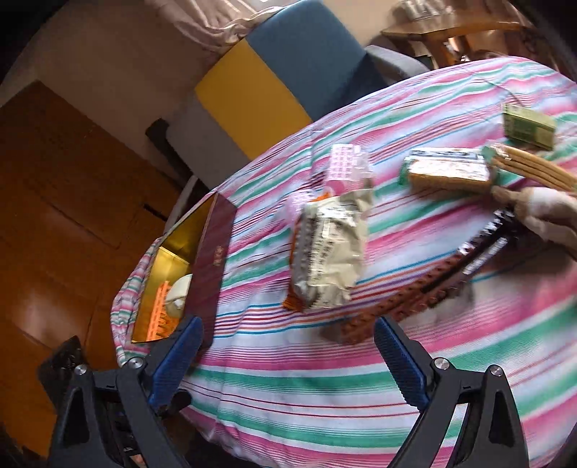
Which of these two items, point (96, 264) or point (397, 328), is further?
point (96, 264)

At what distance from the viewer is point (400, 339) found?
0.085 metres

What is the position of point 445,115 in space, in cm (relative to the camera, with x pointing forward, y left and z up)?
(19.3, -20.6, 18.1)

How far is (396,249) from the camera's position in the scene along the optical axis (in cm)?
17.1

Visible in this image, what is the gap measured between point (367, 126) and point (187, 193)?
3.611 feet

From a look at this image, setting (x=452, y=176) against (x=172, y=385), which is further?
(x=452, y=176)

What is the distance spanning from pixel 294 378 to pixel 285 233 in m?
0.173

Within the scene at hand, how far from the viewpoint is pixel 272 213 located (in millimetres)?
324

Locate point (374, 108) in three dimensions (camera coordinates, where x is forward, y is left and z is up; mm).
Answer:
(294, -145, 242)

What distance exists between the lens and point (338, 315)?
175 mm

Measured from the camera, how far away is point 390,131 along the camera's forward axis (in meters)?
0.247

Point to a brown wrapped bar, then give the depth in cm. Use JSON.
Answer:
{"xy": [415, 295], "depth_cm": 12.6}

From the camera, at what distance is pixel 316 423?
0.132 m

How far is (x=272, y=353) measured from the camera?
0.644 ft

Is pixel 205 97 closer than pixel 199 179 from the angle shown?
Yes

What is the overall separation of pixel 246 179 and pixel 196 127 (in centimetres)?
81.2

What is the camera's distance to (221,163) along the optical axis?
110.1cm

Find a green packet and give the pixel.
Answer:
(528,126)

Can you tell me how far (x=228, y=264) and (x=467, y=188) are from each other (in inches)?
12.69
